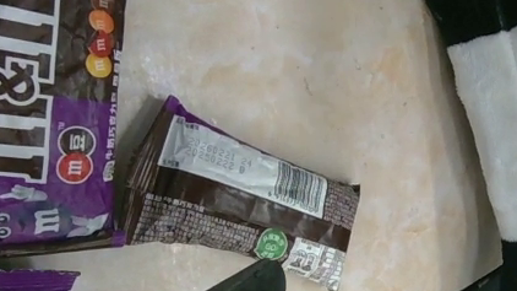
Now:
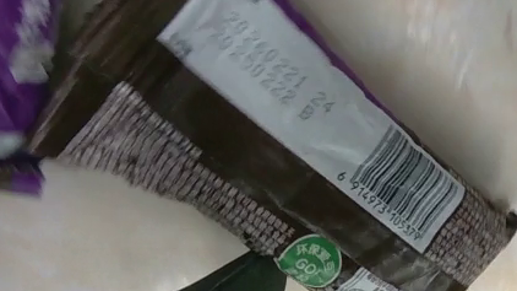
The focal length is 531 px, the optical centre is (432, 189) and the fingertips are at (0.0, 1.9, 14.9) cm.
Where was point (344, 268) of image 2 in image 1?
[289, 241]
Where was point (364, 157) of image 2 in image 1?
[275, 180]
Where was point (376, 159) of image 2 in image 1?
[280, 179]
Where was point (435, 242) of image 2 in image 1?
[325, 210]
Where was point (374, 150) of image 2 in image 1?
[277, 175]
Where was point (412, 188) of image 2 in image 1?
[302, 187]
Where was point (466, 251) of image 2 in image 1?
[341, 209]
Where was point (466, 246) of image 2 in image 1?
[340, 207]
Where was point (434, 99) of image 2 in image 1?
[287, 136]
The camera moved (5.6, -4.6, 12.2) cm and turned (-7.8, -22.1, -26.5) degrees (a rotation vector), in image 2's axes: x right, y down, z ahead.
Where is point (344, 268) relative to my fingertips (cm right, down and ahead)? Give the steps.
Same point in image 1: (289, 241)
Lens distortion: small
Without the rotation = (289, 241) rotated by (7.8, 22.1, 26.5) degrees = (499, 149)
Shift in x = 499 - 344 = 155 px
Pixels from centre = 499 - 432 = 67 px
Depth = (focal length · move right - pixels from centre · move ahead) / shift = (531 · 5.6 - 67 · 12.2) / 155 = (2973.6 - 817.4) / 155 = 2156.2 / 155 = 13.9 cm
Right of the camera = (x - centre x) · depth / focal length = (344 - 432) · 13.9 / 531 = -2.3 cm
Down from the camera = (y - centre y) · depth / focal length = (268 - 189) · 13.9 / 531 = 2.1 cm
From the fingertips = (right, down, depth) - fingertips = (-2.3, 2.1, 13.9) - (0.0, 1.9, 14.9) = (-2.3, 0.2, -1.0) cm
Is that point where the fingertips would close? maybe
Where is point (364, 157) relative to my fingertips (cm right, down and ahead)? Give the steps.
Same point in image 1: (275, 180)
Lens distortion: small
Without the rotation = (275, 180) rotated by (7.8, 22.1, 26.5) degrees = (513, 88)
Shift in x = 513 - 364 = 149 px
Pixels from centre = 513 - 432 = 81 px
Depth = (focal length · move right - pixels from centre · move ahead) / shift = (531 · 5.6 - 81 · 12.2) / 149 = (2973.6 - 988.2) / 149 = 1985.4 / 149 = 13.3 cm
Right of the camera = (x - centre x) · depth / focal length = (364 - 432) · 13.3 / 531 = -1.7 cm
Down from the camera = (y - centre y) · depth / focal length = (157 - 189) · 13.3 / 531 = -0.8 cm
From the fingertips = (right, down, depth) - fingertips = (-1.7, -0.8, 13.3) - (0.0, 1.9, 14.9) = (-1.7, -2.7, -1.6) cm
Is that point where the fingertips would close? no
